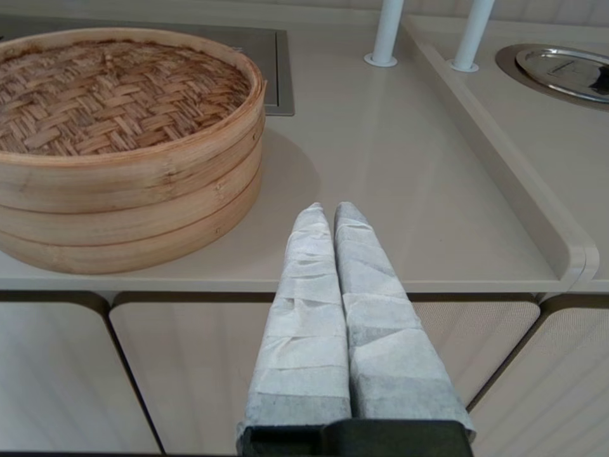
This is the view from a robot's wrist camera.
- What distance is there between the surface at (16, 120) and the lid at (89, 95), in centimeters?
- Around 5.7 cm.
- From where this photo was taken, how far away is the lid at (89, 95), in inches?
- Around 13.0 in.
